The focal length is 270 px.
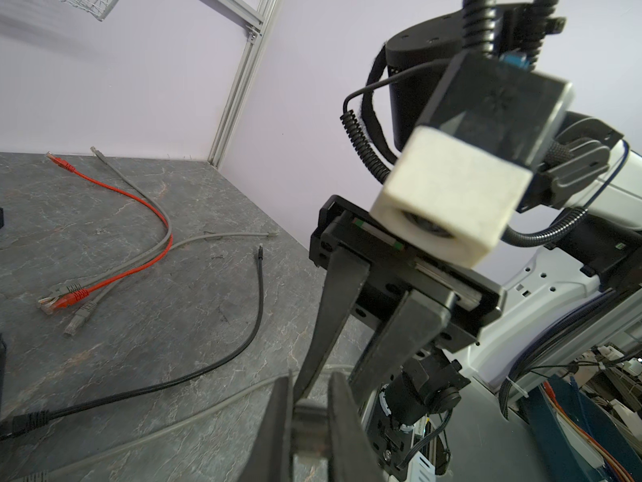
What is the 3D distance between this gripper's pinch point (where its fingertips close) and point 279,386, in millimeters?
14

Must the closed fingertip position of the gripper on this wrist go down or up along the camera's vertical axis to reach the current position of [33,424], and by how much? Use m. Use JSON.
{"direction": "down", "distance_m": 0.098}

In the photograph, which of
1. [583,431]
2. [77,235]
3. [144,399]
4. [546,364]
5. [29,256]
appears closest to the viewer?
[144,399]

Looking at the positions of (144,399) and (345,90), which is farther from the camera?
(345,90)

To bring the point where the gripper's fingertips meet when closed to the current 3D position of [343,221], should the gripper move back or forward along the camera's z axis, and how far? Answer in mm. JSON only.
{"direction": "forward", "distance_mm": 53}

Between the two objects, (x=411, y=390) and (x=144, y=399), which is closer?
(x=144, y=399)

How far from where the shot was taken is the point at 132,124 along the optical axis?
60.9cm

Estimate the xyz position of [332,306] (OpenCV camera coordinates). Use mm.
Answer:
(5, 29, 132)

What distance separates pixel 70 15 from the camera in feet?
1.416

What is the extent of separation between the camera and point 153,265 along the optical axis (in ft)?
1.393

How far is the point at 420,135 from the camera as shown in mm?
66

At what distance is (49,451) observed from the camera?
224 millimetres

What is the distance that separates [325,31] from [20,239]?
0.742 meters

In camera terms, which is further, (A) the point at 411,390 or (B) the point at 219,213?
(B) the point at 219,213

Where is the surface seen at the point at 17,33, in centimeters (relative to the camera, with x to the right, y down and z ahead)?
(-47.8, -30.4, 39.2)

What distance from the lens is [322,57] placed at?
71.0 centimetres

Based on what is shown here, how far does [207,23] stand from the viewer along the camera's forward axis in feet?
2.070

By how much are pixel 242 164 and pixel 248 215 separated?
9.24 inches

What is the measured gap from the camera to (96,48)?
19.00 inches

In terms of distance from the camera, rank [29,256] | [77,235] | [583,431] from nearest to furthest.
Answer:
[29,256] < [77,235] < [583,431]

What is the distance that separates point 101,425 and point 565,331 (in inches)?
31.62

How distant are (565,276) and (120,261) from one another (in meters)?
0.625

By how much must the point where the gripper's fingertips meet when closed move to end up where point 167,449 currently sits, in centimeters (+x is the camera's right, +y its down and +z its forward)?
(-15.0, 14.8, 17.5)

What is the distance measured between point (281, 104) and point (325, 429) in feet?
2.694

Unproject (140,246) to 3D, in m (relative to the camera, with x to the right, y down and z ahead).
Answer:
(-0.307, 0.009, 0.442)

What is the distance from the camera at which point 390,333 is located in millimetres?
128

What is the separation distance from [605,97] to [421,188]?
72.8 cm
